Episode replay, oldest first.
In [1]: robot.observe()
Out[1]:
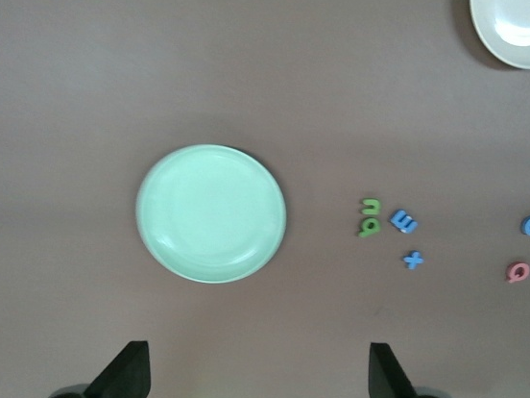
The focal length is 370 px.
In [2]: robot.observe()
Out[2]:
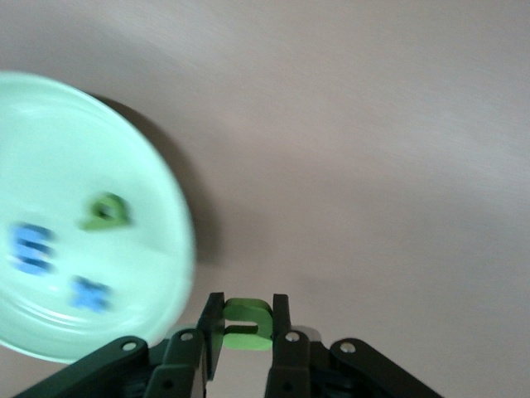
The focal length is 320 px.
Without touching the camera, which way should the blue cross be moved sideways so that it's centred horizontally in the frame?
Right
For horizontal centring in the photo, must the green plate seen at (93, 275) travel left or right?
Right
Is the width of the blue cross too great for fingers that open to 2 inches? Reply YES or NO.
NO
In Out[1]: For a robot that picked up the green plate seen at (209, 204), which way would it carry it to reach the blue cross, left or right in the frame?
Right
